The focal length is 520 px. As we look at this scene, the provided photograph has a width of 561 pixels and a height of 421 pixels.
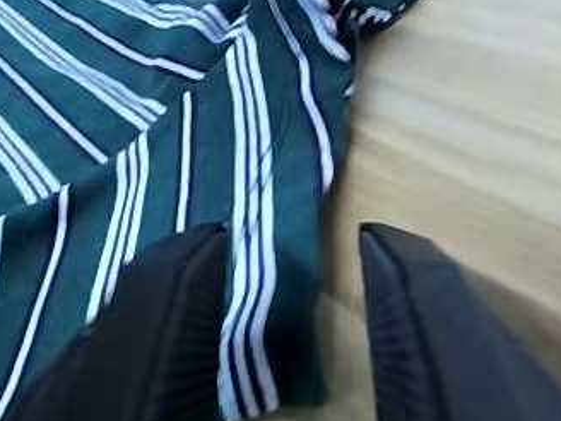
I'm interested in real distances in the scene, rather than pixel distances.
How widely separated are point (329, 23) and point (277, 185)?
0.06 metres

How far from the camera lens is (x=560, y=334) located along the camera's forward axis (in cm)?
9.1

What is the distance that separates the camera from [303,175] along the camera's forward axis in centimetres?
13.0

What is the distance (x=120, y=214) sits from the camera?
0.475 feet

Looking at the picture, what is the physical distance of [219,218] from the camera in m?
0.13

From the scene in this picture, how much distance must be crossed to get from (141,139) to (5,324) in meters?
0.06

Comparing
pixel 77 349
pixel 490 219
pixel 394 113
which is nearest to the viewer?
pixel 77 349

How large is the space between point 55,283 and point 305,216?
68 millimetres

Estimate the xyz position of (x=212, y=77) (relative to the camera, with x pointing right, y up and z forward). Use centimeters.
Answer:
(-2.2, 4.2, 16.5)

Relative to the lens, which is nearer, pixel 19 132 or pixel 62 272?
pixel 62 272

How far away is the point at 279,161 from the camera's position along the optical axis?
135 mm

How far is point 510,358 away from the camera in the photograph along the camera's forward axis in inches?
2.52

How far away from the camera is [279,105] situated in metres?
0.15

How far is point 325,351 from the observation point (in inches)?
4.14

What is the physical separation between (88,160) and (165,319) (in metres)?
0.11

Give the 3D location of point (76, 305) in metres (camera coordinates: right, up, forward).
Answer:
(-0.051, -0.023, 0.132)

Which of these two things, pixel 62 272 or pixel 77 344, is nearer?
pixel 77 344

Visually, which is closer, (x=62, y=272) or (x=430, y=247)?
(x=430, y=247)

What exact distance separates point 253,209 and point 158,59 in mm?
89

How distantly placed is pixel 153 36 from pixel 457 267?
159mm

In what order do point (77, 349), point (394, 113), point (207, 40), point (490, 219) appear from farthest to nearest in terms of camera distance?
1. point (207, 40)
2. point (394, 113)
3. point (490, 219)
4. point (77, 349)

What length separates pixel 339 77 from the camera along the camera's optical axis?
5.73 inches

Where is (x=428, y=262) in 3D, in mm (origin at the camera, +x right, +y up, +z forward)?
(23, -8, 82)
